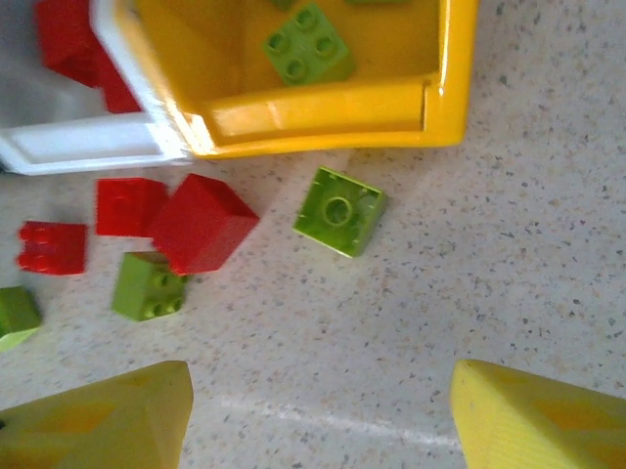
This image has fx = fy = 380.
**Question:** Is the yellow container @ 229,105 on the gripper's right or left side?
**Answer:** My answer: left.

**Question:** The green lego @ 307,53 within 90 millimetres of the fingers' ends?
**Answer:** no

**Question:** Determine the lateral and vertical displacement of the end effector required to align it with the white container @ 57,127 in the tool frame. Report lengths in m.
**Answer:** It's 0.132 metres to the left and 0.038 metres up in the gripper's frame.

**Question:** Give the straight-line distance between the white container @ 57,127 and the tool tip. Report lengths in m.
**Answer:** Roughly 0.187 metres.

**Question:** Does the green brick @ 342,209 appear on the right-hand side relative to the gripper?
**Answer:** yes

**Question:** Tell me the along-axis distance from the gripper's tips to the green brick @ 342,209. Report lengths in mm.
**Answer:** 93 millimetres more.

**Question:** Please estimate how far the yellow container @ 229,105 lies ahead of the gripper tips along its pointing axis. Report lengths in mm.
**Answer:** Approximately 98 millimetres.

